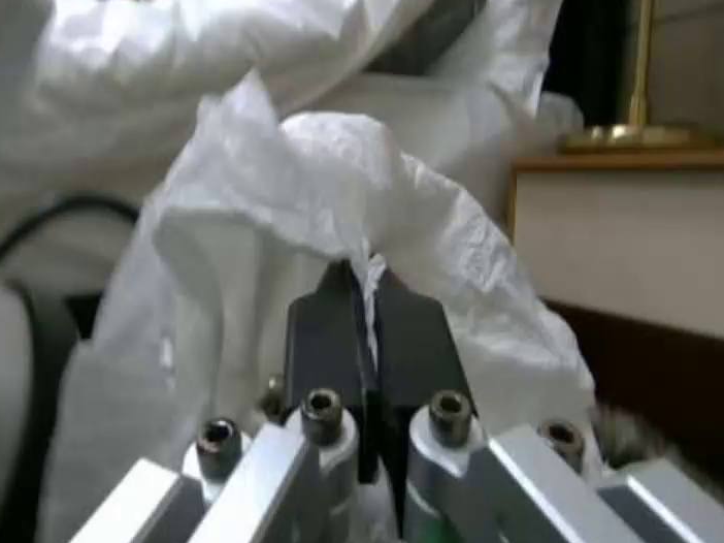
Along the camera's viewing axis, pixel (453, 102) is 31in out.
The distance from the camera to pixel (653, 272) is 26in.
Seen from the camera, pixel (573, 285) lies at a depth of 29in.
